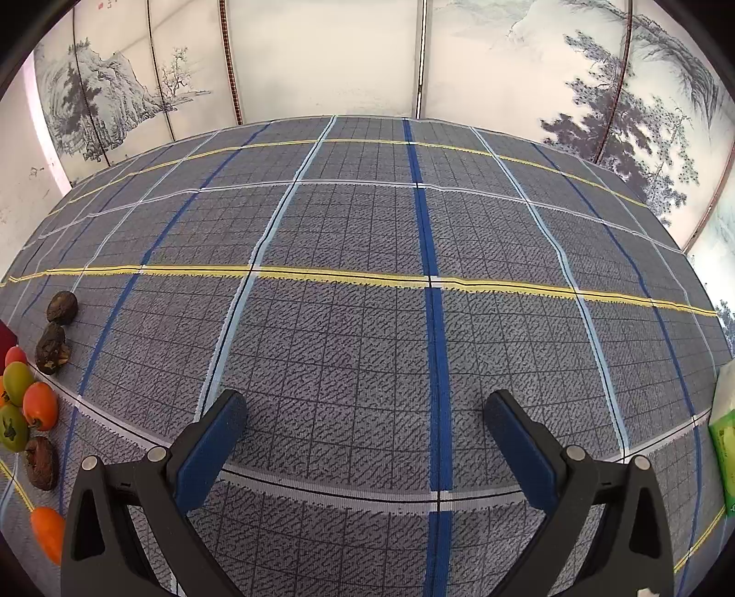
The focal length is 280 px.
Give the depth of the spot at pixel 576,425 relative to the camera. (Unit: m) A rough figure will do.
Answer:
Looks like 0.10 meters.
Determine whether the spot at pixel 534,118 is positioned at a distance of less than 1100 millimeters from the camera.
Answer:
Yes
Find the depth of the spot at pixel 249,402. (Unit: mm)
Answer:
Close to 112 millimeters.
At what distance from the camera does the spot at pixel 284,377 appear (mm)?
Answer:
120 millimeters, roughly.
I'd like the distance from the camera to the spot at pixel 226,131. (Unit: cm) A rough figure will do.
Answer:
I'd say 36 centimeters.
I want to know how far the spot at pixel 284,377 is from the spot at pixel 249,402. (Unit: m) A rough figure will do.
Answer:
I'd say 0.02 meters.
